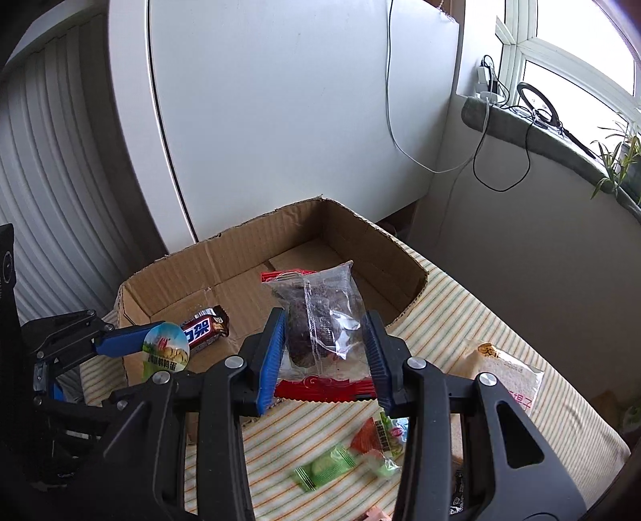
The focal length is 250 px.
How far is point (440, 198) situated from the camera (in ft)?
2.050

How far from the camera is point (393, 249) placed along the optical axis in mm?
232

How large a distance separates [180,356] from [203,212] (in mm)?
202

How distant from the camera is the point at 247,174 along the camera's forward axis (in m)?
0.289

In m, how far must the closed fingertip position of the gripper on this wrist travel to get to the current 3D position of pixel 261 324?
0.123

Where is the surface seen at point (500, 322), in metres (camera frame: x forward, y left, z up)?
(0.232, -0.215, -0.083)

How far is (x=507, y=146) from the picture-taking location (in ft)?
1.344

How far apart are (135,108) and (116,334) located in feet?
0.634

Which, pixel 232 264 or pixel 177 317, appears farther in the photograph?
pixel 232 264

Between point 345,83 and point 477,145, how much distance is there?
38.6 cm

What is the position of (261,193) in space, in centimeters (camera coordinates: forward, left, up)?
(32.1, 8.1, 8.1)

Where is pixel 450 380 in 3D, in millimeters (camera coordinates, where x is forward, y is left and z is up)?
(67, -43, -43)

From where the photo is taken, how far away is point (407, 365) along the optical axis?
0.244 feet

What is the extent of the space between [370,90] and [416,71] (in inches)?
5.38

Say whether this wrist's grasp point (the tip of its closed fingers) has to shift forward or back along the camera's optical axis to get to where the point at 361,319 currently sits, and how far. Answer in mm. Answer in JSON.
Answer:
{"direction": "back", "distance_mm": 21}

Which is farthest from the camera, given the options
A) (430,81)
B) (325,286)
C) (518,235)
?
(518,235)

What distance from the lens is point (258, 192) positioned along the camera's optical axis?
12.45 inches

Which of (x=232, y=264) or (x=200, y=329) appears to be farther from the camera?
(x=232, y=264)

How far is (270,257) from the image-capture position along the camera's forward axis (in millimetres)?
294

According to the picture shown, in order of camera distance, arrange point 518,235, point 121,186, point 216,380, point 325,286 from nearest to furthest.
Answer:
point 216,380
point 325,286
point 121,186
point 518,235

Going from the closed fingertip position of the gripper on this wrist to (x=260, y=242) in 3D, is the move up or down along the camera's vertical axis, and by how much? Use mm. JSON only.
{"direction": "up", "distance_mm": 49}

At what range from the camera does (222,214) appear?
0.974ft

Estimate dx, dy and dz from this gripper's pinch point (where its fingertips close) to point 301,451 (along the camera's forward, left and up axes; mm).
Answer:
(19, 17, -120)

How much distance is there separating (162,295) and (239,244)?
104 mm

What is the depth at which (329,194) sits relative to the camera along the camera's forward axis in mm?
414

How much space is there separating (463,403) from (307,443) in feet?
0.496

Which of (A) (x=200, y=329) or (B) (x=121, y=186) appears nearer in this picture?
(A) (x=200, y=329)
